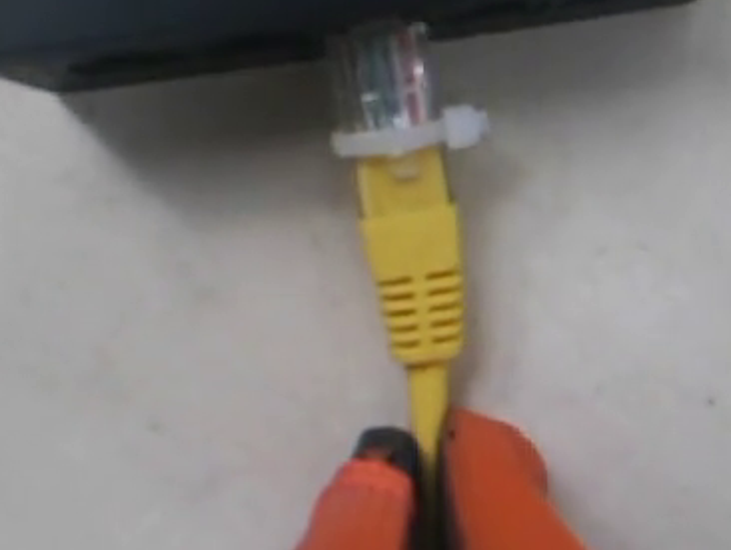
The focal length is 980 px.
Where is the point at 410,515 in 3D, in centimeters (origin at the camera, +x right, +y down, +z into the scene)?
(0.4, 2.3, 9.5)

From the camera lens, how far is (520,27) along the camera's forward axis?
0.118m

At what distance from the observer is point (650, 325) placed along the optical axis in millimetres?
124

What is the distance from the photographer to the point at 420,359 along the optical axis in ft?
0.369

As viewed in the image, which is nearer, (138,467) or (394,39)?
(394,39)

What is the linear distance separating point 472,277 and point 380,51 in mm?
33

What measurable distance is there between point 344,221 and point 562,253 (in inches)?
1.09

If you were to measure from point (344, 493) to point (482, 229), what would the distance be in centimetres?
4.0

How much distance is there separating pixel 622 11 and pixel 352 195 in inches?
1.57

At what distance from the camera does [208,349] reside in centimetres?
12.5

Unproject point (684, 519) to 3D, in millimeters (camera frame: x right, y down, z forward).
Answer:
(41, 31, 125)

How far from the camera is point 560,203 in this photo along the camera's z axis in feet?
0.402

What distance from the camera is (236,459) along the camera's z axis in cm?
12.6

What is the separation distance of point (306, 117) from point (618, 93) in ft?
0.128

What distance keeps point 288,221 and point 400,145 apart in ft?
0.079

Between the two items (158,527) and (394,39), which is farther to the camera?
(158,527)

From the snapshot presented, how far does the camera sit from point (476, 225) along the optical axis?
0.123m

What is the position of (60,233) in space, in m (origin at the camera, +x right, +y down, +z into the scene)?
(-0.037, -0.005, 0.124)

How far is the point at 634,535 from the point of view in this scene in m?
0.125

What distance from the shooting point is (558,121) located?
12.2cm
